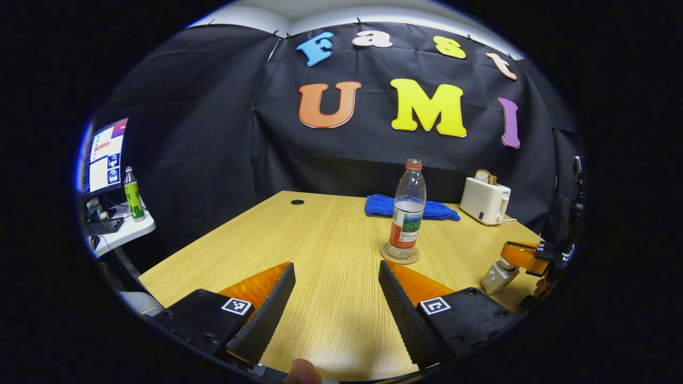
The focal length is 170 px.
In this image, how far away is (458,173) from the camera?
1.969 ft

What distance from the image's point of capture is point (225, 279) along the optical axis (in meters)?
0.210

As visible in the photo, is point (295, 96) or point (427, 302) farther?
point (295, 96)

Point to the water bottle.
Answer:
(408,209)

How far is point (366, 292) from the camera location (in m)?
0.225

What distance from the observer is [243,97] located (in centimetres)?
59.5

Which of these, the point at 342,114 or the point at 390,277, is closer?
the point at 390,277

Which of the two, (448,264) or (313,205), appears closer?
(448,264)

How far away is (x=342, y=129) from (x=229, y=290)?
70.9 cm

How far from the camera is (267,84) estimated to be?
0.652 m

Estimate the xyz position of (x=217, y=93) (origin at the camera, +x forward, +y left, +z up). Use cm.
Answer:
(47.8, 55.8, 53.4)

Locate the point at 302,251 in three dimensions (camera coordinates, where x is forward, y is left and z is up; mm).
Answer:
(333, 78, -130)

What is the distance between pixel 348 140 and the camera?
669 mm

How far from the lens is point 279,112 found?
68.6 cm

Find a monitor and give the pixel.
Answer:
[104,157]

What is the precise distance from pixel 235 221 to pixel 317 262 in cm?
31.3

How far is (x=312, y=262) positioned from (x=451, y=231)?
40.6 cm

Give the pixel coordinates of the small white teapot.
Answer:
(496,276)

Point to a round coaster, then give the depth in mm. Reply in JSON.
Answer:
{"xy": [384, 253], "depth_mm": 331}

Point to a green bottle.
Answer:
(132, 193)

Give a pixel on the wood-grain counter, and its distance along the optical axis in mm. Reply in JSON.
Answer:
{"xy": [320, 240], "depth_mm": 381}

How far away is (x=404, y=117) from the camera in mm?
596

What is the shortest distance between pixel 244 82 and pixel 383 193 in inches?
36.53
